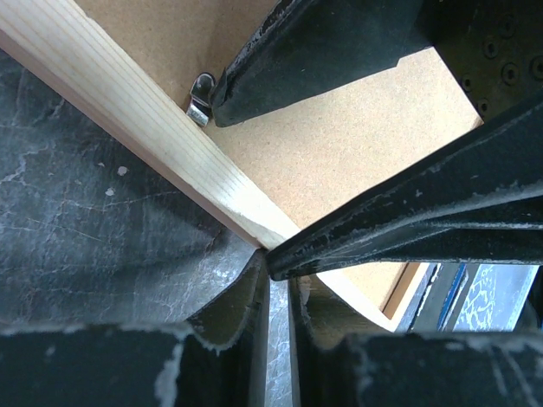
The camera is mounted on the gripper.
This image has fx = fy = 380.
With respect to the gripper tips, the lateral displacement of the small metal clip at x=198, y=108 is 2.4 cm to the left.
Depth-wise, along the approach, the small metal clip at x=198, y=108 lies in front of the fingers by 1.8 cm.
